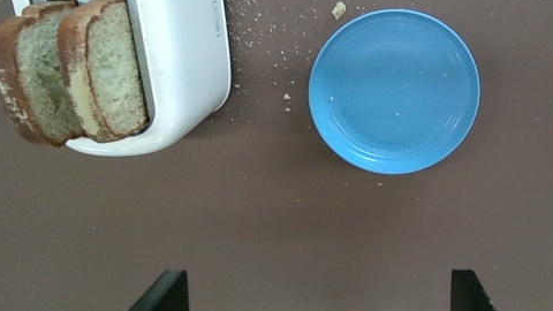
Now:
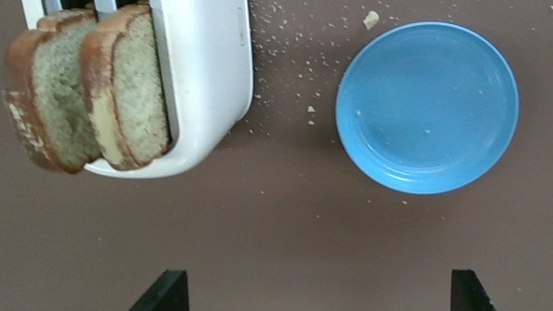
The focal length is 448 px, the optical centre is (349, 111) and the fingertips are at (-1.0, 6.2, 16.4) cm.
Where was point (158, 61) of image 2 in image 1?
[134, 46]
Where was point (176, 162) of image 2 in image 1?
[154, 140]
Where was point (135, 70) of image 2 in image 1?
[110, 52]
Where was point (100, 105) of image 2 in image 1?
[76, 78]
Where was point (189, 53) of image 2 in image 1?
[162, 38]
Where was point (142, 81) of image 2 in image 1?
[118, 63]
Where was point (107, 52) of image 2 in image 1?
[82, 31]
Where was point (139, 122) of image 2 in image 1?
[116, 99]
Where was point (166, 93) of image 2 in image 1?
[142, 76]
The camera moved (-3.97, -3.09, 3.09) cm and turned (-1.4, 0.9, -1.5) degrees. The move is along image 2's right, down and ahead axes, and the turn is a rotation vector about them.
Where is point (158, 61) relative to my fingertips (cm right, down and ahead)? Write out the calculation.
Same point in image 1: (134, 46)
Lens distortion: small
With the camera's turn undone = (134, 46) rotated by (1.4, -0.9, 1.5) degrees = (126, 28)
Parallax in y = 28 − 61 = -33 px
Pixels from centre = 28 − 111 = -83 px
Depth = (focal length × move down − pixels from centre × move ahead) / parallax = (448 × (-3.09) − (-83) × 3.09) / (-33) = (-1384.32 − (-256.47)) / (-33) = -1127.85 / (-33) = 34.2 cm
Right of the camera = (x − centre x) × depth / focal length = (158 − 349) × 34.2 / 448 = -14.6 cm
Down from the camera = (y − centre y) × depth / focal length = (61 − 111) × 34.2 / 448 = -3.8 cm
From the fingertips = (right, down, depth) − fingertips = (-14.6, -3.8, 34.2) − (-1.0, 6.2, 16.4) = (-13.6, -10.0, 17.8) cm
Between the fingers? no
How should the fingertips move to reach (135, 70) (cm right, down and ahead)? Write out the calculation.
Same point in image 1: (110, 52)
Lens distortion: small
With the camera's turn undone = (110, 52) rotated by (1.4, -0.9, 1.5) degrees = (102, 34)
Parallax in y = 34 − 70 = -36 px
Pixels from centre = 34 − 111 = -77 px
Depth = (focal length × move down − pixels from centre × move ahead) / parallax = (448 × (-3.09) − (-77) × 3.09) / (-36) = (-1384.32 − (-237.93)) / (-36) = -1146.39 / (-36) = 31.8 cm
Right of the camera ≈ -15.3 cm
Down from the camera ≈ -2.9 cm
From the fingertips = (right, down, depth) − fingertips = (-15.3, -2.9, 31.8) − (-1.0, 6.2, 16.4) = (-14.3, -9.1, 15.4) cm
Between the fingers? no
